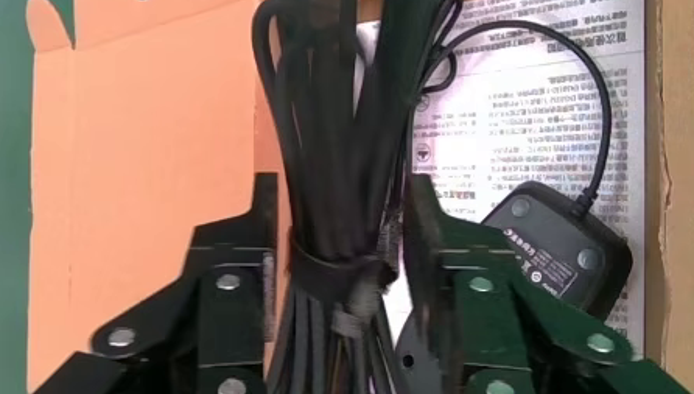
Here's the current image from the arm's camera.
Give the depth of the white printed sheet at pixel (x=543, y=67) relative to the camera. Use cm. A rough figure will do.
25 cm
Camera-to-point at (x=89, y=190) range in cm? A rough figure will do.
42 cm
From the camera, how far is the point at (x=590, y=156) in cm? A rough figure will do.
24 cm
